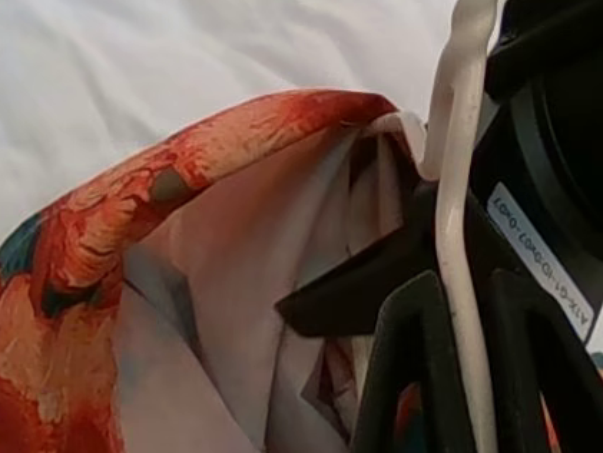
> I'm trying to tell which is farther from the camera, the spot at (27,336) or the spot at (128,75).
The spot at (128,75)
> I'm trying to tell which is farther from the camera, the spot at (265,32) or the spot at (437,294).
The spot at (265,32)
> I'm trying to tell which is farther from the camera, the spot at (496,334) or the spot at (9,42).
The spot at (9,42)
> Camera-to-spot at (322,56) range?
~20.5 inches
